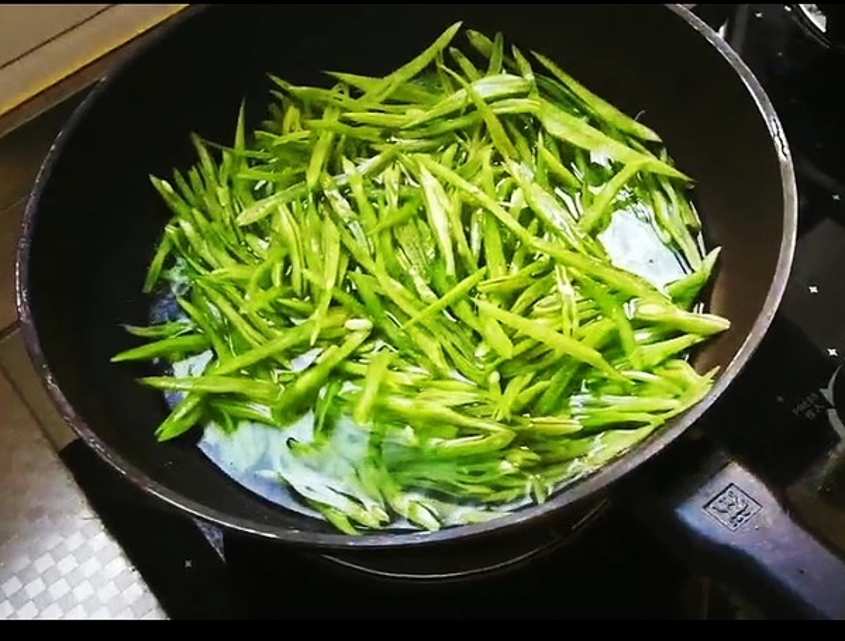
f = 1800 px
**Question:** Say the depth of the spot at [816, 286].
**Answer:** 70.9 cm.

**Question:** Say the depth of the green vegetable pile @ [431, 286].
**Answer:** 69.6 cm.

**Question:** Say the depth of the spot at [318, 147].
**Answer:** 73.3 cm.

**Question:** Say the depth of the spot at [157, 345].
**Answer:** 70.0 cm.

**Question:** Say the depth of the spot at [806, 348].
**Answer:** 69.6 cm.

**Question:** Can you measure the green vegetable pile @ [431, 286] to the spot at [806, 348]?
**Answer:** 14.7 cm.

